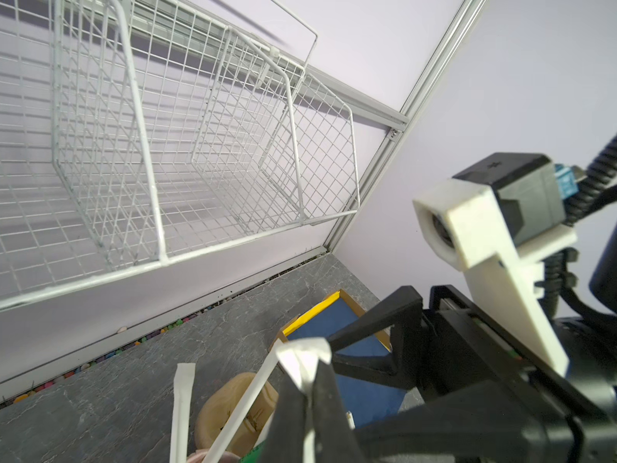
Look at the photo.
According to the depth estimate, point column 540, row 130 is 518 mm from the camera.
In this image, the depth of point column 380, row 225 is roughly 748 mm.
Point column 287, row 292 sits 583 mm from the camera.
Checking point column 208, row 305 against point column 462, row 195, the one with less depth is point column 462, row 195.
